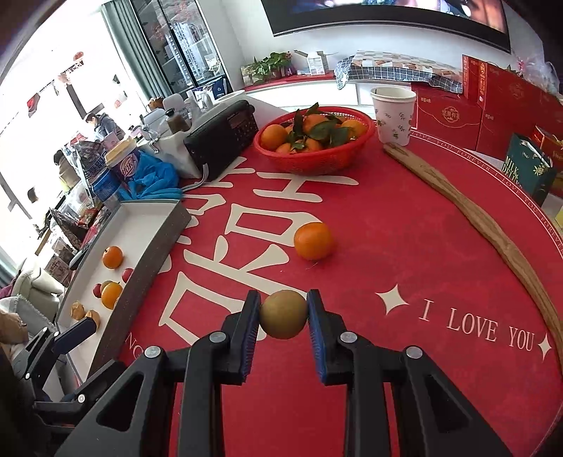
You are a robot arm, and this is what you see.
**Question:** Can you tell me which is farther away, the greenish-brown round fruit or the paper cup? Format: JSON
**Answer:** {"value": "paper cup"}

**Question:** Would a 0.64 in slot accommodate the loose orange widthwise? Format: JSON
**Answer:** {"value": false}

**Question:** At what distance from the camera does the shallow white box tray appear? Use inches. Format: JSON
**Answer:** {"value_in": 13}

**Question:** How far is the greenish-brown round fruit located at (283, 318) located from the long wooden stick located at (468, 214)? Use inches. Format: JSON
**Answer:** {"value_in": 9}

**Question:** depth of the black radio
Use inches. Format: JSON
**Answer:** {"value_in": 13}

